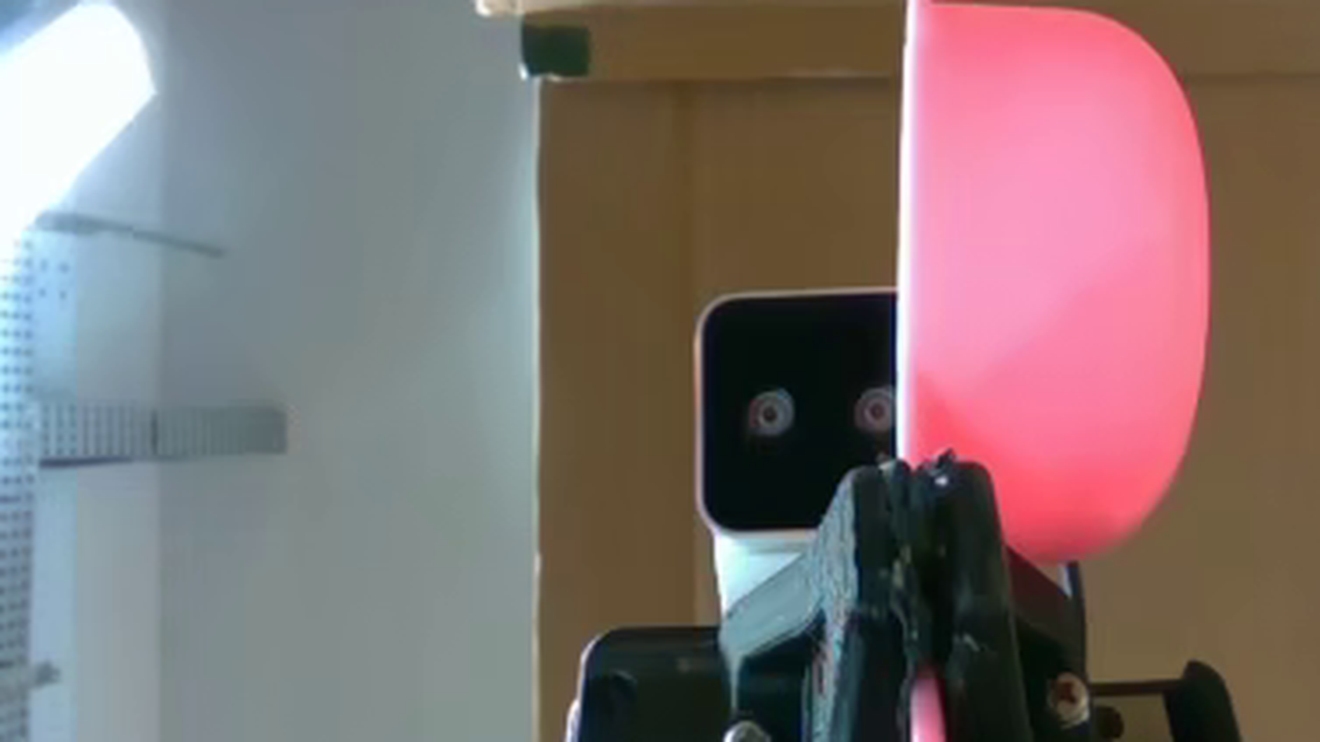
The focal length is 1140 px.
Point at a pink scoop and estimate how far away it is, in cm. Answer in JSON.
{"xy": [1052, 152], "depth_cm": 12.6}
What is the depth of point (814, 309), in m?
0.193
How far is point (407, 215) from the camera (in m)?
2.202
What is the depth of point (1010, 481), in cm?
12.4
